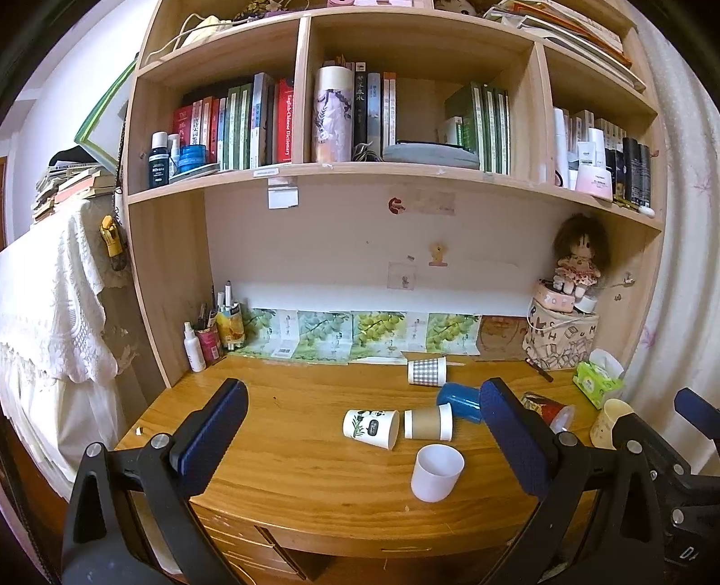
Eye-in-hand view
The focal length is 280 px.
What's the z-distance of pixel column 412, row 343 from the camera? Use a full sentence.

The image puts pixel column 412, row 343 at a depth of 768 mm.

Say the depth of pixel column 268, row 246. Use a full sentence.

The camera is separated from pixel column 268, row 246 by 706 mm.

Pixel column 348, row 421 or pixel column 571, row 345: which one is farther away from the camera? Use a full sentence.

Comparing pixel column 571, row 345 and pixel column 348, row 421, the more distant object is pixel column 571, row 345.

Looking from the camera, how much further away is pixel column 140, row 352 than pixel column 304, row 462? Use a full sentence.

With pixel column 304, row 462 set to zero depth, pixel column 140, row 352 sits at 105 mm.

